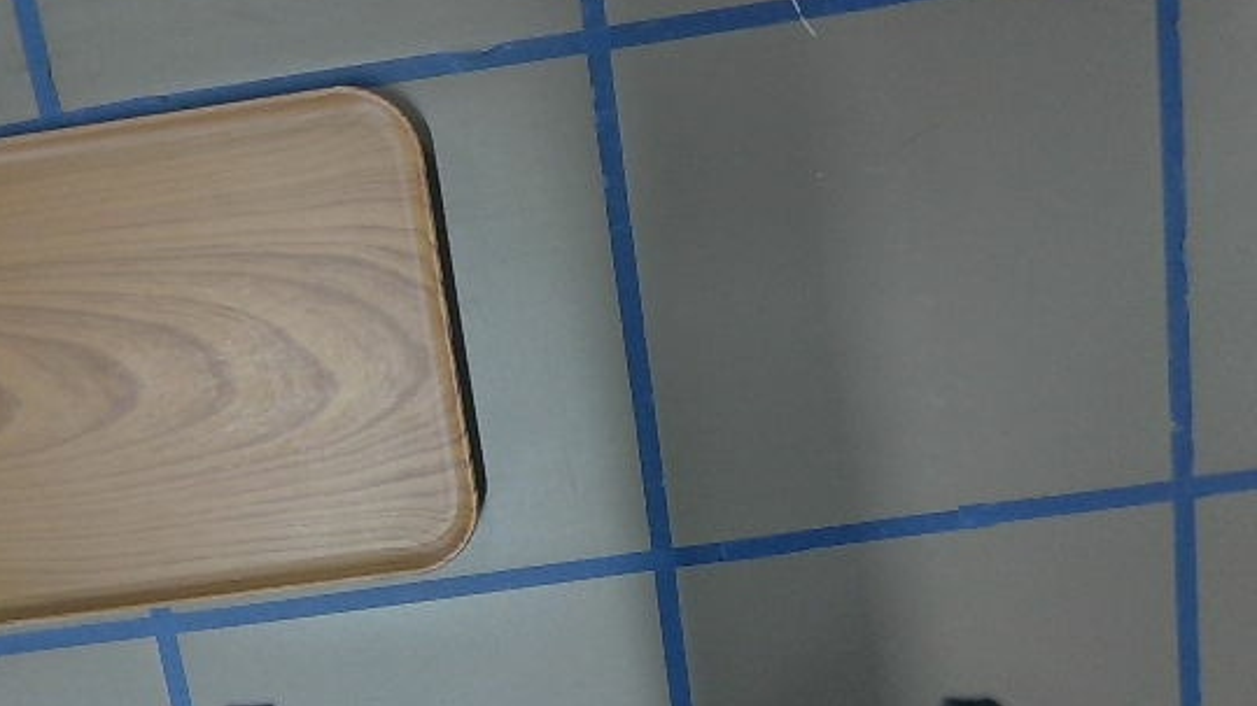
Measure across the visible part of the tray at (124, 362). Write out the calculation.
Physical size ≈ 22.3 cm
Edges: (81, 130), (151, 602)
Size in pixels = sqrt((151 - 81)^2 + (602 - 130)^2) = 477 px
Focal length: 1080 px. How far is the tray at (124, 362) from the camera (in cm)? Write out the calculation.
Distance from the camera = focal length * physical size / size in pixels = 1080 * 22.3 / 477 = 50.5 cm
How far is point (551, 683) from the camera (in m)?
0.52
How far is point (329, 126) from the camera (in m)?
0.47
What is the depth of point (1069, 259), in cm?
48.1
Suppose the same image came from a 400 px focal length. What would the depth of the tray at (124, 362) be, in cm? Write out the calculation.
Distance from the camera = focal length * physical size / size in pixels = 400 * 22.3 / 477 = 18.7 cm
